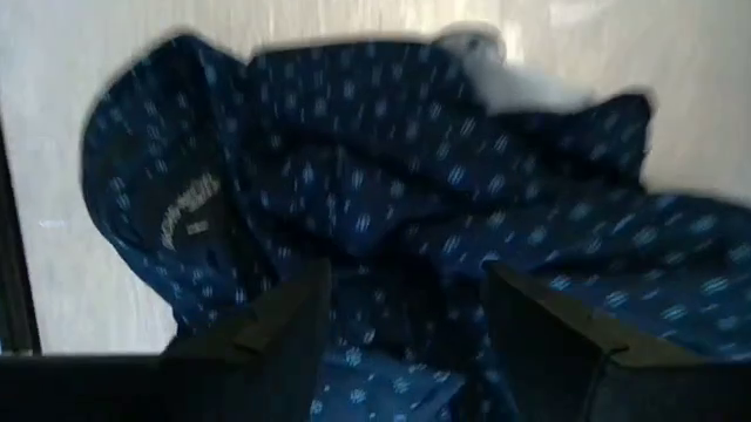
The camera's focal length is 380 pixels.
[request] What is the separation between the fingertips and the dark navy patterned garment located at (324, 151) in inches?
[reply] Approximately 4.1 inches.
